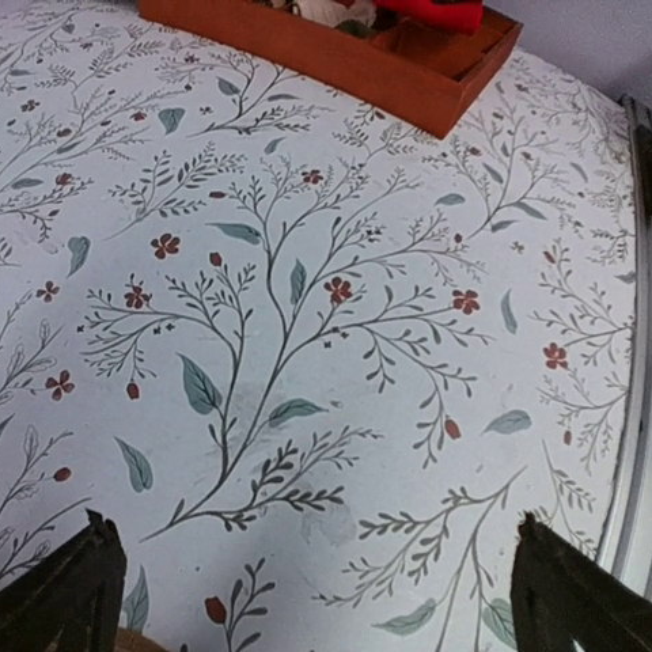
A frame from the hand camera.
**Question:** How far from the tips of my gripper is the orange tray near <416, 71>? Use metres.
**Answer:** 0.323 metres

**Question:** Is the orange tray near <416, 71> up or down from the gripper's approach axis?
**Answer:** up

